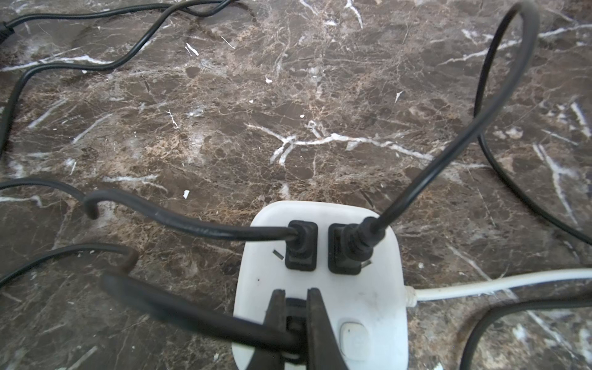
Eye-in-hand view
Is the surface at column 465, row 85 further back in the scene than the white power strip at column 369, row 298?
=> Yes.
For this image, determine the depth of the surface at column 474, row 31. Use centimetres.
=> About 25.0 centimetres.
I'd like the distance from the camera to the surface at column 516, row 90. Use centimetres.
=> About 21.5 centimetres.
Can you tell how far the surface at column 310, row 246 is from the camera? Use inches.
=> About 4.6 inches.
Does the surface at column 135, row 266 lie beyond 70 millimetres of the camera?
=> Yes.
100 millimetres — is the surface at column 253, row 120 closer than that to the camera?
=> No.
